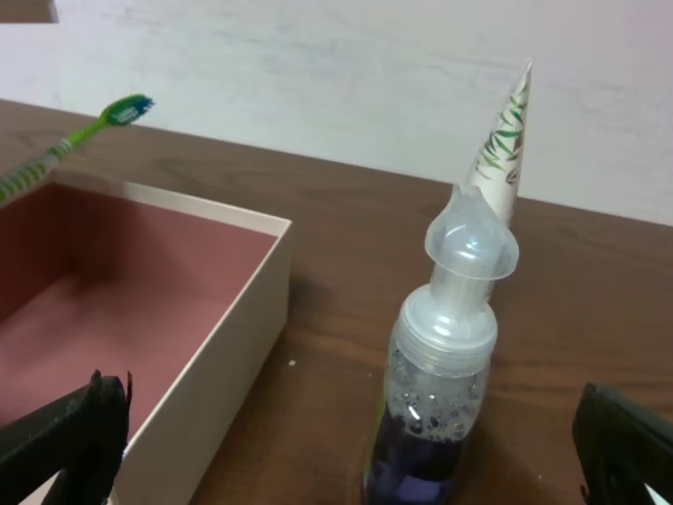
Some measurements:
Which is further into the scene, the surface at 569,100 or the surface at 265,126?
A: the surface at 265,126
B: the surface at 569,100
A
Depth of the surface at 63,434 from the viewer?
A: 4.2 cm
B: 7.6 cm
B
Would you say the surface at 557,143 sits under 30 cm away from the camera?
A: No
B: Yes
A
Relative to the surface at 107,472, how far back does the surface at 396,328 sit?
A: 5.7 cm
B: 3.2 cm
C: 10.2 cm
C
How far is the surface at 199,140 from me, looking through this camera?
A: 143.3 cm
B: 95.0 cm
C: 63.0 cm
C
